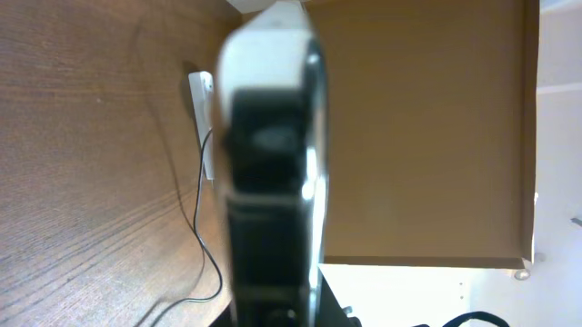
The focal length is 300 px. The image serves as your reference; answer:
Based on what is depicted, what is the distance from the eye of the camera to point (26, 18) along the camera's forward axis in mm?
264

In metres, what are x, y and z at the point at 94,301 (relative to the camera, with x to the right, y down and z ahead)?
(-0.206, 0.142, 0.304)

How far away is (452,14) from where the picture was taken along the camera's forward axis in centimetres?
80.1

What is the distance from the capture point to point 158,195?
425 millimetres

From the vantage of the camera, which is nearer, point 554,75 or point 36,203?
point 36,203

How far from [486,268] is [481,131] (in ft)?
1.337

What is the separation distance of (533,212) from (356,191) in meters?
0.487

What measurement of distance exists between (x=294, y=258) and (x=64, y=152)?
316 mm

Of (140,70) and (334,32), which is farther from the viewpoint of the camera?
(334,32)

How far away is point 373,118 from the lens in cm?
87.3

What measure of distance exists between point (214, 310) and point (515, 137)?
0.883 meters

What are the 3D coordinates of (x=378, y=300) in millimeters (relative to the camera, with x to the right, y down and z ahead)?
(657, 1029, 2224)

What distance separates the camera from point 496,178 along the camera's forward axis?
32.92 inches

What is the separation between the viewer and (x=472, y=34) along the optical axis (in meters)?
0.798

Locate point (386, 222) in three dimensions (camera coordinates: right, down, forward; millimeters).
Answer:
(293, 178, 910)

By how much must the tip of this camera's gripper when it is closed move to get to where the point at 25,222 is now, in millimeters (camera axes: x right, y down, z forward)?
(-224, 15, 151)

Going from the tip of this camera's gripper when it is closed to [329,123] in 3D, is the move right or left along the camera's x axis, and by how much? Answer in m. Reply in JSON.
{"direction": "right", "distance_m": 0.116}

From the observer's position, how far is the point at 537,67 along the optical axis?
759 mm

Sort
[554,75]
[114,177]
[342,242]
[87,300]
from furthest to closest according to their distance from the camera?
[554,75] → [342,242] → [114,177] → [87,300]

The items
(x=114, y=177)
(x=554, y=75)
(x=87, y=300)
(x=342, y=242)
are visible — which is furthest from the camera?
(x=554, y=75)

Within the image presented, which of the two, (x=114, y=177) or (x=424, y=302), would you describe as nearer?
(x=114, y=177)

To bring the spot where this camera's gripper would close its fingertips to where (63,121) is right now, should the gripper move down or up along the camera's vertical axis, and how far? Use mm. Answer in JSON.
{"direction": "up", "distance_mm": 76}

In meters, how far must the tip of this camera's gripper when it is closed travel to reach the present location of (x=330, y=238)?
0.895

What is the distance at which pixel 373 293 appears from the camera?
222.6cm

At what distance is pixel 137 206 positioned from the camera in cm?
37.9

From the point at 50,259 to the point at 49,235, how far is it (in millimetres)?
21

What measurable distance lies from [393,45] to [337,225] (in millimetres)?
564
